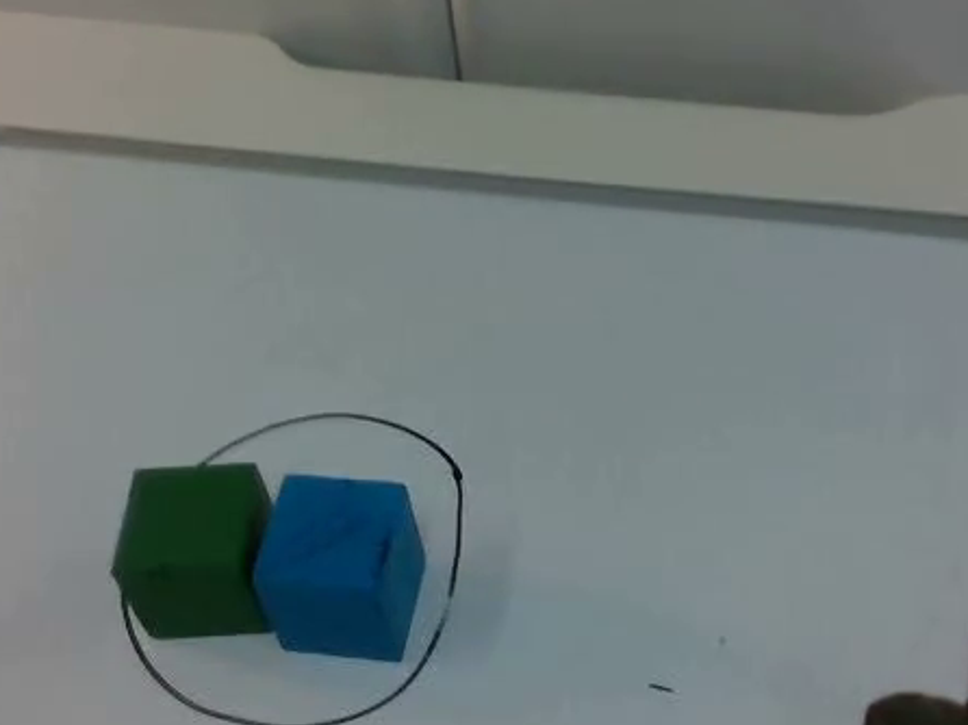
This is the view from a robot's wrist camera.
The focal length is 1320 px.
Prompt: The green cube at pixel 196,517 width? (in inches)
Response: 2 in

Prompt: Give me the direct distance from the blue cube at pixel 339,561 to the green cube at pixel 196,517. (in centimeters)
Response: 6 cm

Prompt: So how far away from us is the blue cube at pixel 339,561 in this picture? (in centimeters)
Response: 48 cm

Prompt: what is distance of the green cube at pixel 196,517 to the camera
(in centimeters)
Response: 50 cm

